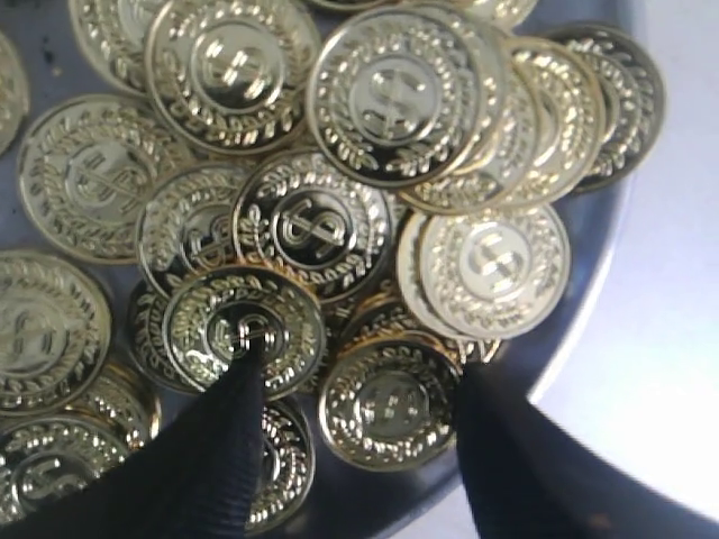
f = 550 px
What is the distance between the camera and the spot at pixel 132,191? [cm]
I'd say 11 centimetres.

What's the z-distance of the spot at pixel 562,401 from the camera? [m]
Estimated at 0.15 metres.

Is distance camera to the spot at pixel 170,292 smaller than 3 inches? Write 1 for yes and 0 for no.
0

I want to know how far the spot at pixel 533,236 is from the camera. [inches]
Depth: 4 inches.

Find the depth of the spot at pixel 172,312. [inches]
Roughly 4 inches from the viewpoint.

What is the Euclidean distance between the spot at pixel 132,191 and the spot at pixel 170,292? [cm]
It comes to 2 centimetres.

